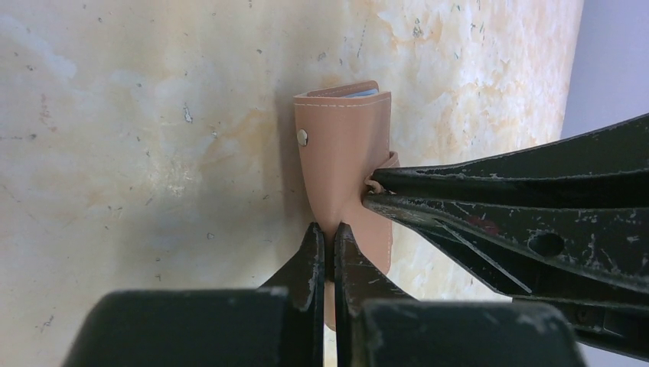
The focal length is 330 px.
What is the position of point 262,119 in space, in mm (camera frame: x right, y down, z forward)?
(-28, -27, 138)

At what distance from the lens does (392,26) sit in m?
0.191

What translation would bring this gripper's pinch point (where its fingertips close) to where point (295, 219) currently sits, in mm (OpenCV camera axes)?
(-17, -2, 8)

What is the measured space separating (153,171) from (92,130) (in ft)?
0.069

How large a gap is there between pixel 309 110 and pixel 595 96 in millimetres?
646

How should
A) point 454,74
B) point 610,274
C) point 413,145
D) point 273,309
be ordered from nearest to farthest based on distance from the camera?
point 273,309, point 610,274, point 413,145, point 454,74

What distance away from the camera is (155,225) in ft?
0.373

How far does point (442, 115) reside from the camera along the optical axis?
247 millimetres

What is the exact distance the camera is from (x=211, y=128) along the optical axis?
0.123 meters

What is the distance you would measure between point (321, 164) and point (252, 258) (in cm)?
5.2

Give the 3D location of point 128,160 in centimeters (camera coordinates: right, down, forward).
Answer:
(-6.5, -0.8, 10.5)

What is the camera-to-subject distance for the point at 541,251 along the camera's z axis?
0.099m

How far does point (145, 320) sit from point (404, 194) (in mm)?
128

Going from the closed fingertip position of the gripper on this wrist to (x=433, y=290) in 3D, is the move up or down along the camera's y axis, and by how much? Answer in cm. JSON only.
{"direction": "down", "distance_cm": 6.9}

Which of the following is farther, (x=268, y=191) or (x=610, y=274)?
(x=268, y=191)

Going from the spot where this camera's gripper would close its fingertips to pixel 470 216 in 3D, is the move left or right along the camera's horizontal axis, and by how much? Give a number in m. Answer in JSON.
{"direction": "right", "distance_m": 0.051}

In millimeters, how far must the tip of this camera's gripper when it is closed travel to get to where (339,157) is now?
36

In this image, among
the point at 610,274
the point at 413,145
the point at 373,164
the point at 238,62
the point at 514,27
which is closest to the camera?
the point at 610,274

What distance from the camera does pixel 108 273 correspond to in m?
0.105

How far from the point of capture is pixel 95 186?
100 mm

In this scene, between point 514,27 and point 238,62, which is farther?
point 514,27

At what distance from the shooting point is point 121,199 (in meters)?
0.105

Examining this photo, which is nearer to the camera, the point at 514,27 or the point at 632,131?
the point at 632,131

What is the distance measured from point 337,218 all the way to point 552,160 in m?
0.079

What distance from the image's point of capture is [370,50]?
0.592 ft

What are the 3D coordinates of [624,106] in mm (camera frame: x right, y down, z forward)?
(479, -126, 532)

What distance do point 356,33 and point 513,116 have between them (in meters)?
0.266
